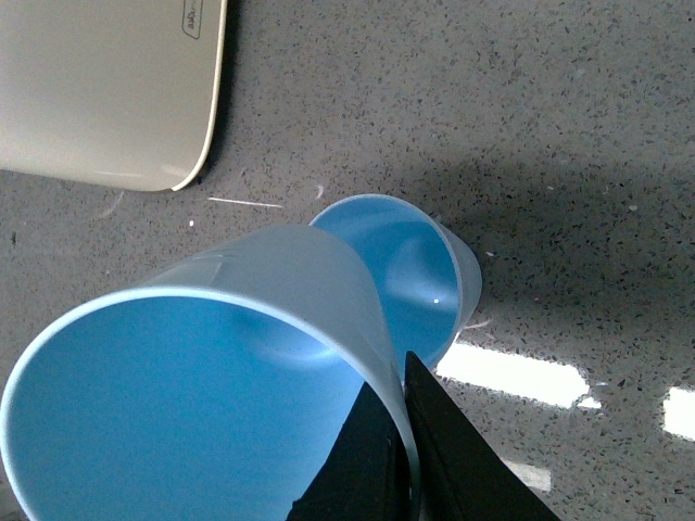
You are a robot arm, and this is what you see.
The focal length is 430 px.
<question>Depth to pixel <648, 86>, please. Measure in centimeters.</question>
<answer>19.0 cm.</answer>
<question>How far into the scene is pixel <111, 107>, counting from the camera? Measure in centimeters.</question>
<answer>It's 25.1 cm away.</answer>
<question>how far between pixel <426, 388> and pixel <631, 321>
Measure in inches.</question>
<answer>The distance is about 6.2 in.</answer>
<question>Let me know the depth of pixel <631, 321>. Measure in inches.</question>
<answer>Estimated at 7.7 in.</answer>
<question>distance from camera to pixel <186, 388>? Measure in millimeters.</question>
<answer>127 mm, roughly.</answer>
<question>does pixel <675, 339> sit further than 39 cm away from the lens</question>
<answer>no</answer>
